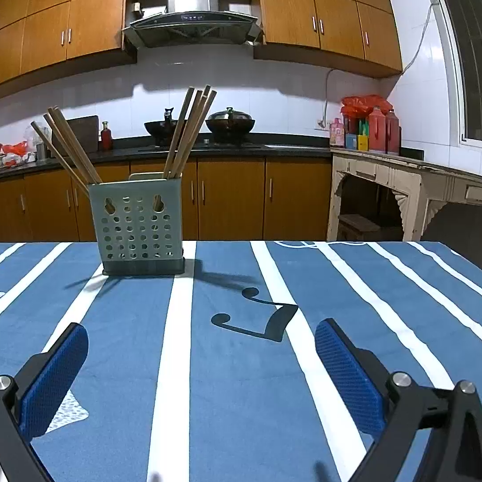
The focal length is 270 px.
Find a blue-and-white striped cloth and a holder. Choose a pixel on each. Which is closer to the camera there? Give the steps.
Blue-and-white striped cloth: at (186, 423), depth ≈ 17.7 cm
Holder: at (139, 239), depth ≈ 38.9 cm
Compare the depths: 17.7 < 38.9
Closer: blue-and-white striped cloth
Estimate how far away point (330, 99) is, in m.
1.777
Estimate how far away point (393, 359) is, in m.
0.213
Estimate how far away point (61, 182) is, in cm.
148.7
